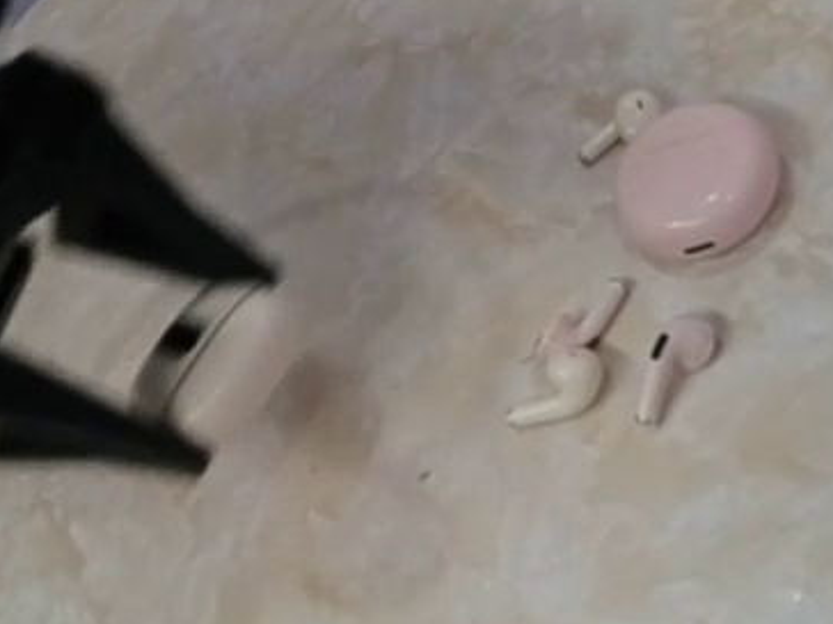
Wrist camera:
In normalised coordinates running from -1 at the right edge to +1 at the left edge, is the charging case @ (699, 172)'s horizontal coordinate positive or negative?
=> negative
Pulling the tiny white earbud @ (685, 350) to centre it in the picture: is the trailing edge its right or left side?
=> right
